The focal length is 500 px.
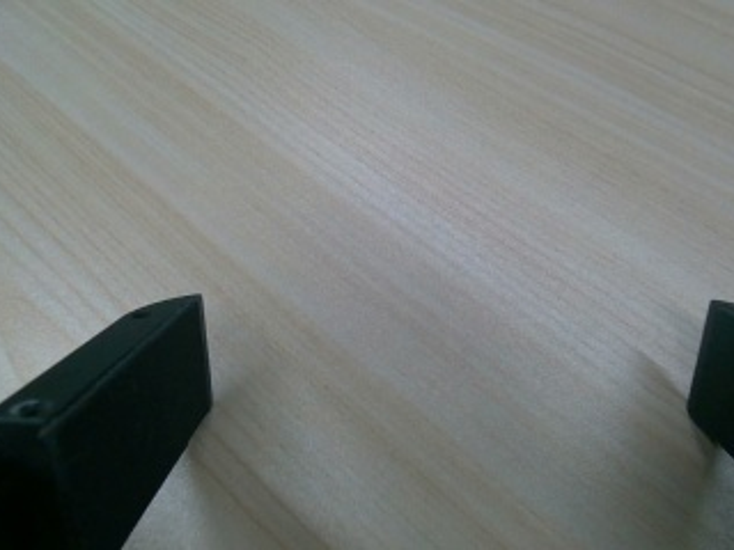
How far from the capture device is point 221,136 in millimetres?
132

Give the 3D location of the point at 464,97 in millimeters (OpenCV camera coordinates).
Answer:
(26, -48, 133)

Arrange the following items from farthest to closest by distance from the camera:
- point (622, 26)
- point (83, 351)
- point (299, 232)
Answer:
point (622, 26) > point (299, 232) > point (83, 351)

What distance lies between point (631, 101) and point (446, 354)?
8.7 centimetres

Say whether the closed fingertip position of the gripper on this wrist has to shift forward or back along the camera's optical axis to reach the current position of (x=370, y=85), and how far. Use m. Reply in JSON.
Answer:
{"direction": "forward", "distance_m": 0.025}

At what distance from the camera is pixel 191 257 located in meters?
0.116

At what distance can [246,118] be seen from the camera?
13.4 cm

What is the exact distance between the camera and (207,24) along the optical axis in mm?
152

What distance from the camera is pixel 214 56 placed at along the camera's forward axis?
5.73 inches

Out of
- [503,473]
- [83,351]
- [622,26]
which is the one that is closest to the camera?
[83,351]

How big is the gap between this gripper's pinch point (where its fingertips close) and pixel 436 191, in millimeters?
28

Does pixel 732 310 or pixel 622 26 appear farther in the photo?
pixel 622 26

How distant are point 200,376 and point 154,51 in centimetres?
11.0

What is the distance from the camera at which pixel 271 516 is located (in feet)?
0.299

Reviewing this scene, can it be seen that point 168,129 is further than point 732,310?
Yes

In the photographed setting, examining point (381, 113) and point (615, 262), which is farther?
point (381, 113)

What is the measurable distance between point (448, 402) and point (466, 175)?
0.056 m

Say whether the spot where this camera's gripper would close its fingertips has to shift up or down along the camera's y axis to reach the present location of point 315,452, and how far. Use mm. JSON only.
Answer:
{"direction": "down", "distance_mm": 27}

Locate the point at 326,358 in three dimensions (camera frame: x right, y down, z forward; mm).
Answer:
(-8, 17, 103)

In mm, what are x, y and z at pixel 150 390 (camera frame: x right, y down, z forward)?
(-29, 16, 68)

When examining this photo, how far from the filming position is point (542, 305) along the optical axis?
4.14 inches

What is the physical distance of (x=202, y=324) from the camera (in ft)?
0.270

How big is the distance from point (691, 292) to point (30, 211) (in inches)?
6.06

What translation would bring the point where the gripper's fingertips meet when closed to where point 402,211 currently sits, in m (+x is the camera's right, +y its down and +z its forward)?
(-0.007, -0.021, 0.006)

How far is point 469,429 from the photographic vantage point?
0.095 m

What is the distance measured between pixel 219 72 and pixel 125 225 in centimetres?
5.2

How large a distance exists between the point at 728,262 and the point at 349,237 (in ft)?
0.281
